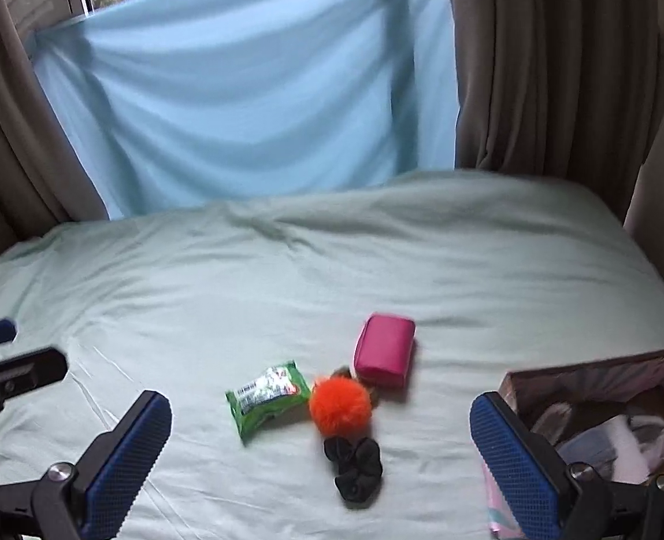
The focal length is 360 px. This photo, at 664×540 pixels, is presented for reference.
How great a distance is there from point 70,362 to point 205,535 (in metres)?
0.44

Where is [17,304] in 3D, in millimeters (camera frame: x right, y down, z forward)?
(-839, 75, 664)

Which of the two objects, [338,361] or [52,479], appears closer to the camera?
[52,479]

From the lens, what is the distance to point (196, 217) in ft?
2.75

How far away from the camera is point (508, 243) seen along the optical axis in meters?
0.61

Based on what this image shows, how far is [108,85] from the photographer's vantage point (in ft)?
2.76

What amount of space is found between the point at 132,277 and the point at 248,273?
289mm

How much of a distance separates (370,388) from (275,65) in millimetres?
838

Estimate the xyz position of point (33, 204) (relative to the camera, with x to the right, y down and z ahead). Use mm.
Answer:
(-1008, -247, 875)

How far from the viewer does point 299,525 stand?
0.32 m

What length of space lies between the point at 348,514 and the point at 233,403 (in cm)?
21.1

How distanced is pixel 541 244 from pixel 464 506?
49.3cm

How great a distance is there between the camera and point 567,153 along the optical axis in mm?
752

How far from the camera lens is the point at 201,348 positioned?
1.749ft

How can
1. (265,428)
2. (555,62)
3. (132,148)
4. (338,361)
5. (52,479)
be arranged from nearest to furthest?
(52,479)
(265,428)
(338,361)
(555,62)
(132,148)

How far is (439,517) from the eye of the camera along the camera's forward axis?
312 millimetres

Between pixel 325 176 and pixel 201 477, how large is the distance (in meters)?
0.90

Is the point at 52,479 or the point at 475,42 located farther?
the point at 475,42

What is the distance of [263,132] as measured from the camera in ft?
3.19

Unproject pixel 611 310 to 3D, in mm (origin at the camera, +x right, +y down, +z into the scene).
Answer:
(477, 58, 463)

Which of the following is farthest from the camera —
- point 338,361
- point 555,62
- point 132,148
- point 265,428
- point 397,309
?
point 132,148

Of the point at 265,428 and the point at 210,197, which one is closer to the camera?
the point at 265,428

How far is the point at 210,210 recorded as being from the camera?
0.84 meters
